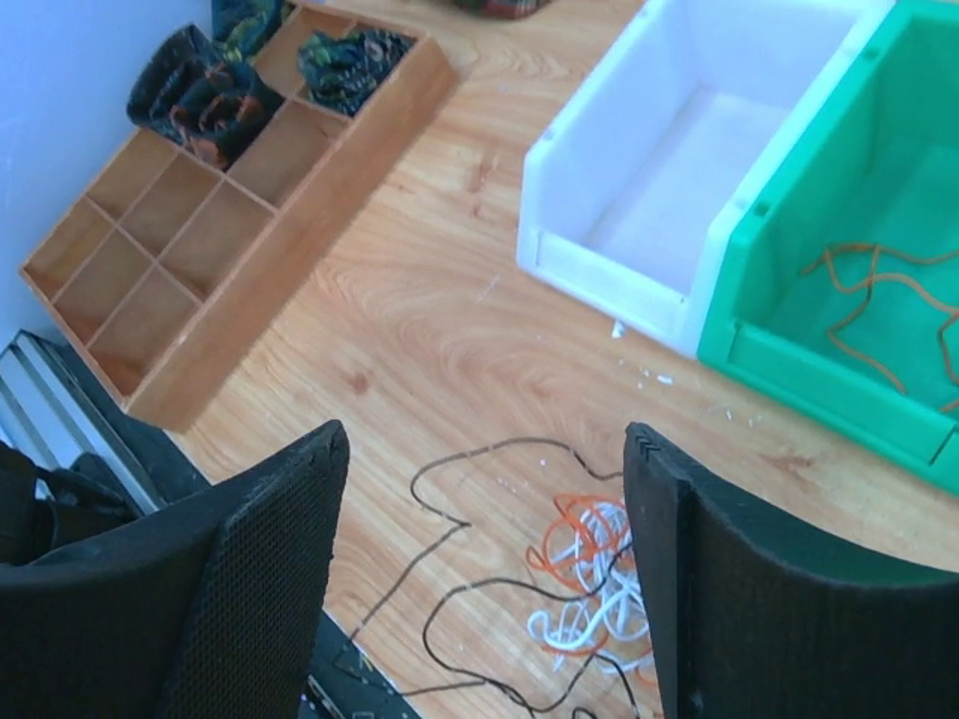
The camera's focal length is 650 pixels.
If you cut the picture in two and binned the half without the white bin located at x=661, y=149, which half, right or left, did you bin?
Left.
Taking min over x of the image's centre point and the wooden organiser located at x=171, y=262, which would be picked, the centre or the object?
The object.
